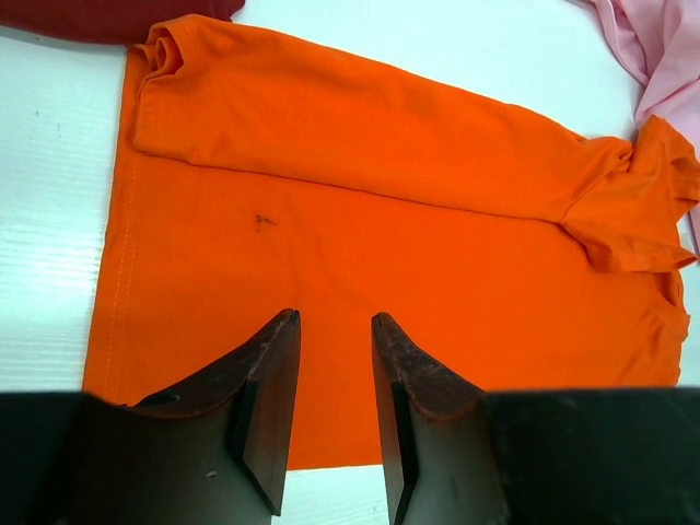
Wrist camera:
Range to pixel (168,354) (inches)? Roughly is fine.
Approx. 11 in.
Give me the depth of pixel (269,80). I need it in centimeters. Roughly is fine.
Approx. 30 cm.
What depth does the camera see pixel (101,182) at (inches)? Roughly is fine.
Approx. 10 in.
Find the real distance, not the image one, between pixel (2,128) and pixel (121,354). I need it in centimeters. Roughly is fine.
Approx. 15 cm.
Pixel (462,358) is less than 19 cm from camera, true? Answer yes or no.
No.
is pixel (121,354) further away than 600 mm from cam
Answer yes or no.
No.
